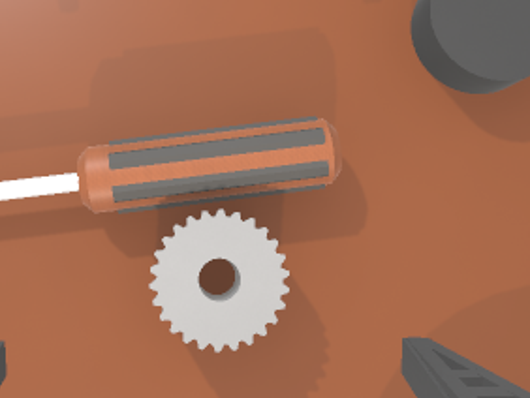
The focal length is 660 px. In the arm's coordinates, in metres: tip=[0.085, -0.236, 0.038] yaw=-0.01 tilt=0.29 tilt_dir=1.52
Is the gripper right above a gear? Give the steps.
Gear: pixel (249, 295)
Going straight down, the gripper lands at: (201, 335)
Offset right in the image: about 0.013 m
Offset up in the image: about 0.011 m
Image right, in the arm's axes = (cos(yaw), sin(yaw)) = (cos(-0.01), sin(-0.01)) = (1.000, -0.010)
Image up, in the arm's axes = (-sin(yaw), cos(yaw)) = (0.010, 1.000)
Move = offset right * image right + offset up * image up = 0.013 * (1.000, -0.010) + 0.011 * (0.010, 1.000) = (0.013, 0.011) m
Goal = tip + move = (0.085, -0.236) + (0.013, 0.011) = (0.098, -0.225) m
Distance to move = sqrt(0.013^2 + 0.011^2) = 0.017 m
Lined up (within 0.02 m)? 0.017 < 0.02, so yes
